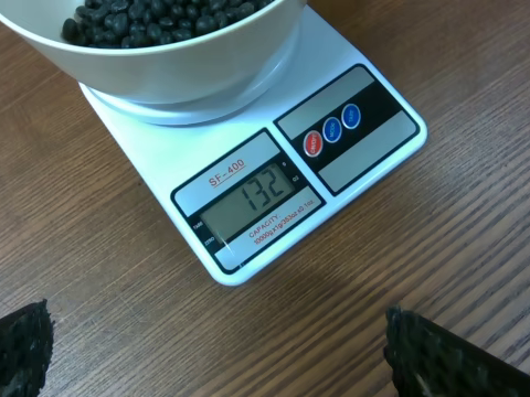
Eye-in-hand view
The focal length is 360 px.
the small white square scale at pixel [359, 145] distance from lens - 20.4 centimeters
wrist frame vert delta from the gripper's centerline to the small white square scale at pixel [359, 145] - 1.0 centimeters up
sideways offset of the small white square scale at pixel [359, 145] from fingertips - 7.5 centimeters right
